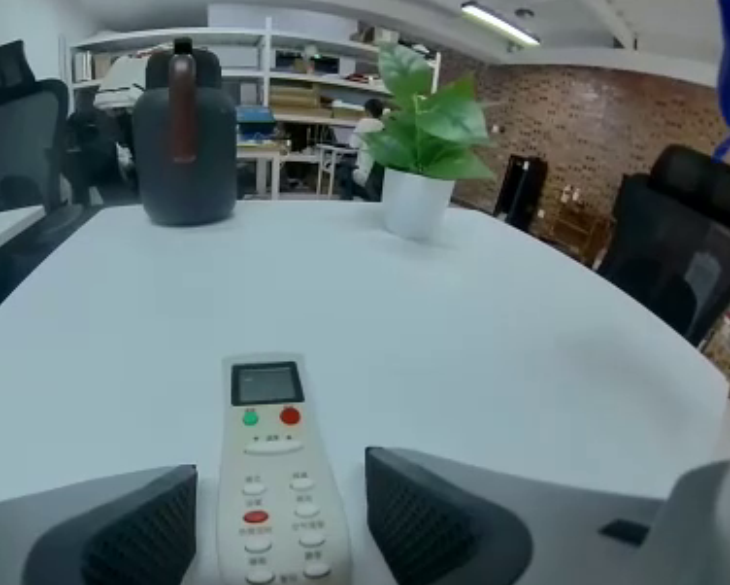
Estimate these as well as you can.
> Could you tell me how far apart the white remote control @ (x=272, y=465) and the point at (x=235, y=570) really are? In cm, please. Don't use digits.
four centimetres
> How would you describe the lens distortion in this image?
The image shows noticeable wide-angle distortion, with straight lines such as the shelves appearing curved.
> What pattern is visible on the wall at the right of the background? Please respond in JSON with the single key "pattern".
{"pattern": "brick"}
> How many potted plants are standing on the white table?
One potted plant
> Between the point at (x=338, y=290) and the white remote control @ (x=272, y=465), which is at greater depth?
the point at (x=338, y=290)
